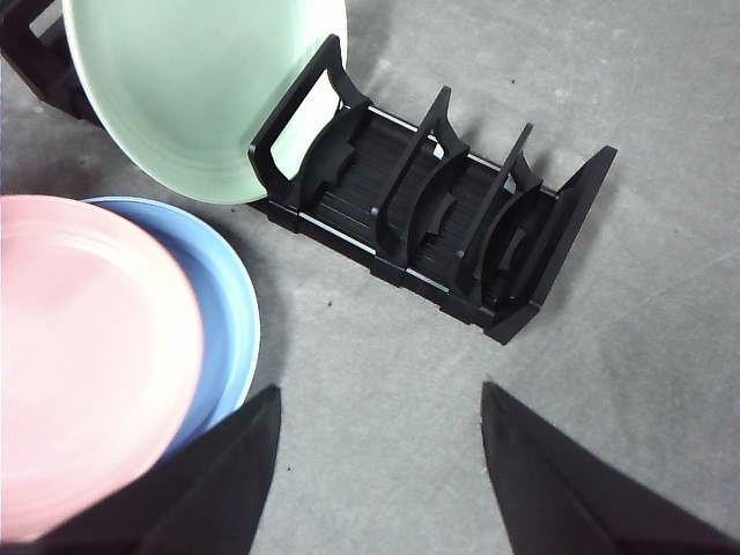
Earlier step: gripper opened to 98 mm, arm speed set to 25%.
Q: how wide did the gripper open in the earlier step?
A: The gripper opened to 98 mm.
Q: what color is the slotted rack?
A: The slotted rack is black.
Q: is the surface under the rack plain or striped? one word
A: Plain
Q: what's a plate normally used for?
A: A plate is normally used for serving or holding food.
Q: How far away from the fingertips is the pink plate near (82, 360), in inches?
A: 10.7
